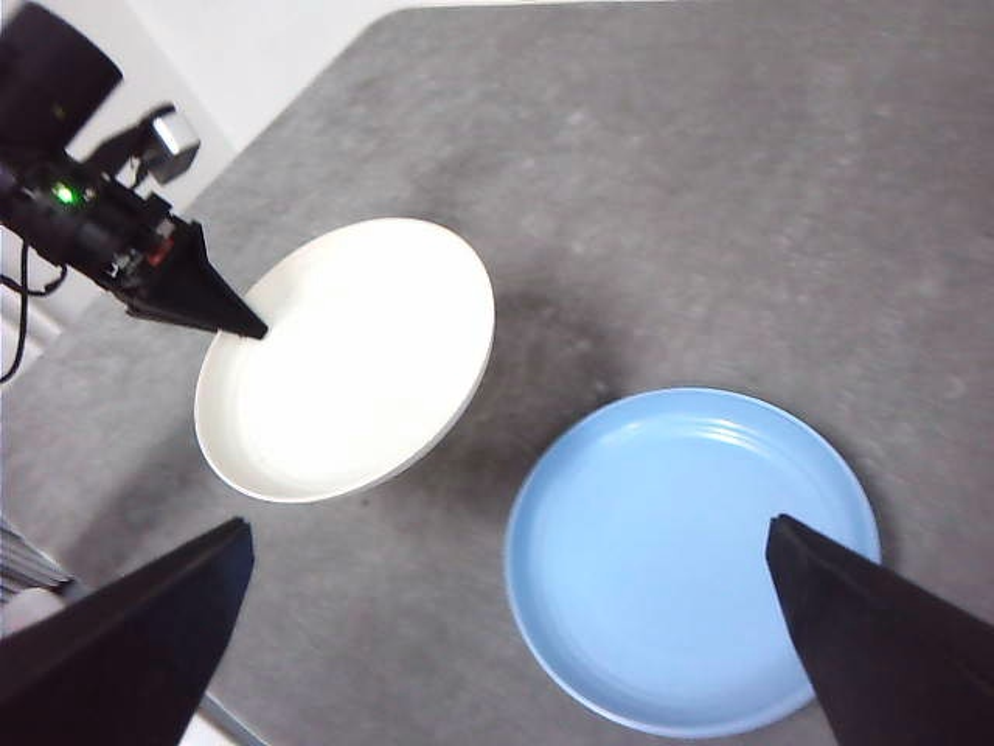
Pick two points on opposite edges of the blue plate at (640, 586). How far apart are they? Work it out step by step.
True span ≈ 19.6 cm
Opposite edges: (606, 716), (759, 402)
Apparent span = √((759 − 606)² + (716 − 402)²) = 349 px
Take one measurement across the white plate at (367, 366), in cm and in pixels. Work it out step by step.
True span ≈ 19.3 cm
Opposite edges: (227, 482), (466, 242)
Apparent span = √((466 − 227)² + (482 − 242)²) = 339 px
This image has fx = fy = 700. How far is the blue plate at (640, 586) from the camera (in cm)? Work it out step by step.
Depth = focal length × true span / apparent span = 700 × 19.6 / 349 = 39.3 cm
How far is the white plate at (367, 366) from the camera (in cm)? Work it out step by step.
Depth = focal length × true span / apparent span = 700 × 19.3 / 339 = 39.9 cm
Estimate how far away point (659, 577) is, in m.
0.398
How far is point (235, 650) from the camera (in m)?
0.467
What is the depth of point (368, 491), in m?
0.503
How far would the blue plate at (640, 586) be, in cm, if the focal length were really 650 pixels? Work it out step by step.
Depth = focal length × true span / apparent span = 650 × 19.6 / 349 = 36.5 cm
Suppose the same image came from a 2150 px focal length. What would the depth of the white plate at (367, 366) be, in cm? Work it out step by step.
Depth = focal length × true span / apparent span = 2150 × 19.3 / 339 = 122.4 cm
